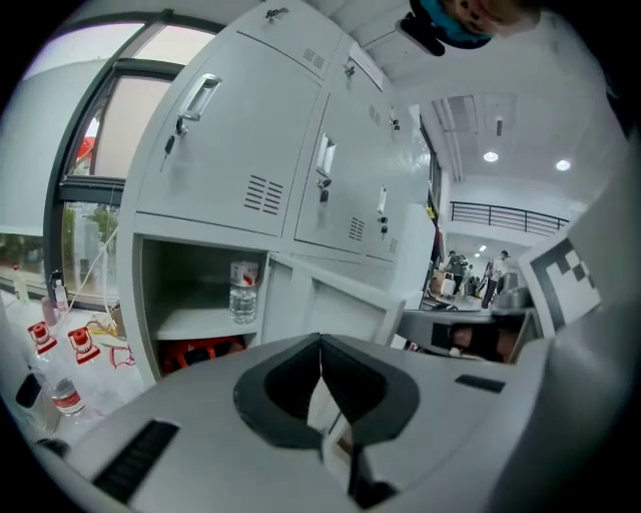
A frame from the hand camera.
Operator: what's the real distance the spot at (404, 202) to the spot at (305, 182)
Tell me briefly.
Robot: My estimate is 585 millimeters.
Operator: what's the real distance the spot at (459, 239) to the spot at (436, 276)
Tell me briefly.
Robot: My estimate is 1999 millimeters.
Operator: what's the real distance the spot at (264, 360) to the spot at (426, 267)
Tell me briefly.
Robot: My estimate is 1266 millimeters.
